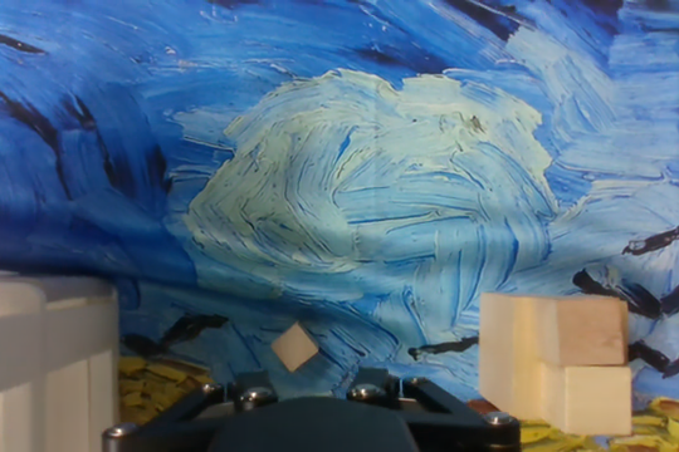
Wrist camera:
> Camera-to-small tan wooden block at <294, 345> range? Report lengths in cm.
33.6 centimeters
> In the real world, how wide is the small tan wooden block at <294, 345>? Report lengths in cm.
2.1 centimeters
